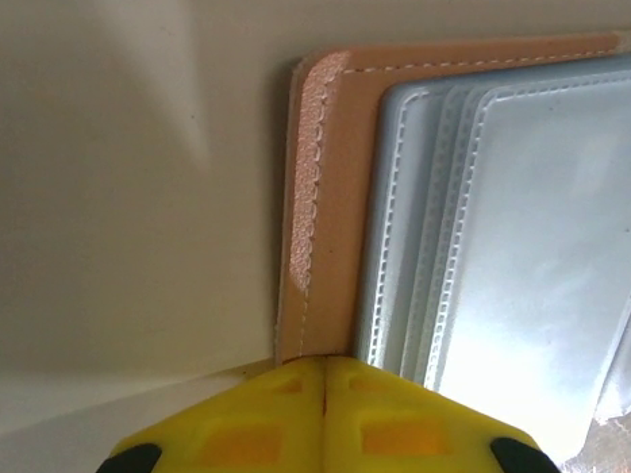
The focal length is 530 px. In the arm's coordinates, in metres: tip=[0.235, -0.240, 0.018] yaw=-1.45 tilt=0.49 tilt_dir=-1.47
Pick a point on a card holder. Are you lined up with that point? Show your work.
Card holder: pixel (327, 188)
Spot straight below the gripper: (318, 374)
Offset right in the picture ≈ 0.000 m
Offset up in the picture ≈ 0.039 m
Picture right, in the arm's axes = (cos(yaw), sin(yaw)) = (cos(-1.45), sin(-1.45)) = (0.121, -0.993)
Picture up, in the arm's axes = (-sin(yaw), cos(yaw)) = (0.993, 0.121)
Move = offset right × picture right + offset up × picture up = 0.000 × (0.121, -0.993) + 0.039 × (0.993, 0.121) = (0.039, 0.005) m
Goal = tip + move = (0.235, -0.240) + (0.039, 0.005) = (0.274, -0.235) m
Length of the move = √(0.039² + 0.005²) = 0.039 m
Lined up (within 0.02 m)? 0.039 ≥ 0.02, so no
